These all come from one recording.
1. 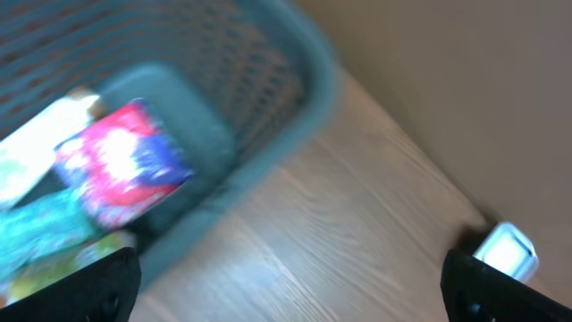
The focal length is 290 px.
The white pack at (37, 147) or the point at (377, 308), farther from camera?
point at (377, 308)
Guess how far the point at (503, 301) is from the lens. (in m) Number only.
0.066
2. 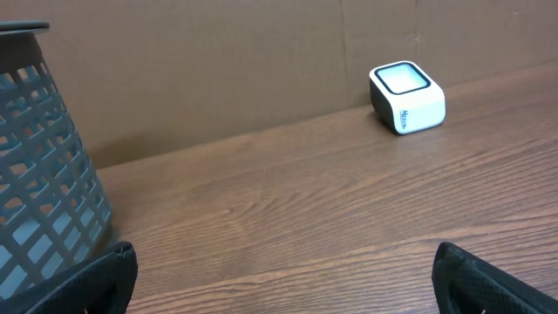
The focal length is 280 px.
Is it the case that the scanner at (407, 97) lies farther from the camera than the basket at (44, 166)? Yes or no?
yes
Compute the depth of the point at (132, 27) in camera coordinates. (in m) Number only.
0.525
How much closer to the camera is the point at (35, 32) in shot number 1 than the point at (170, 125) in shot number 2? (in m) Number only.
0.335
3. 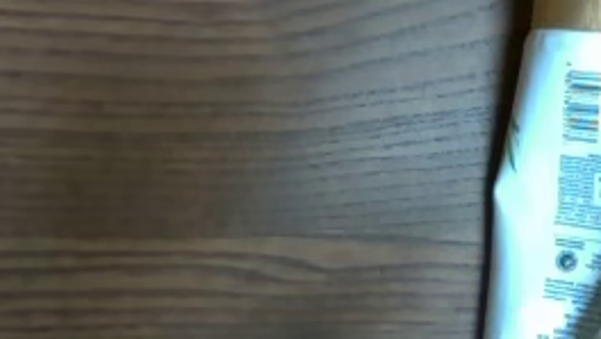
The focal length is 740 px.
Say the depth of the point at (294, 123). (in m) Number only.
0.293
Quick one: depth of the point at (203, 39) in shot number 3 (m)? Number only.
0.293
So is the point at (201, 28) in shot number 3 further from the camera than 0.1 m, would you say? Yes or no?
yes
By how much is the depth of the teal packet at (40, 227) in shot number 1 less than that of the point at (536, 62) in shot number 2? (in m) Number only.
0.245
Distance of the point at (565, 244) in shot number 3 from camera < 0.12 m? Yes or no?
no
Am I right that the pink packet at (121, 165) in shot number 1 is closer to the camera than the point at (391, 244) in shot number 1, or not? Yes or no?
yes
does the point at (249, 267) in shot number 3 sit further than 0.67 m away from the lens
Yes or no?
no
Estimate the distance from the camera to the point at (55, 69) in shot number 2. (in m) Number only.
0.555
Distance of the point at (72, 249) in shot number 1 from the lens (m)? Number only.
0.355
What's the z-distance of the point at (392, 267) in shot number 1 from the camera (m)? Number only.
0.532
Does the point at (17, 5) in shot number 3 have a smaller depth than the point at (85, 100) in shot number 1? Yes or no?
yes
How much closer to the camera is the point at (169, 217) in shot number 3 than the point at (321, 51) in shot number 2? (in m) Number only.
0.264
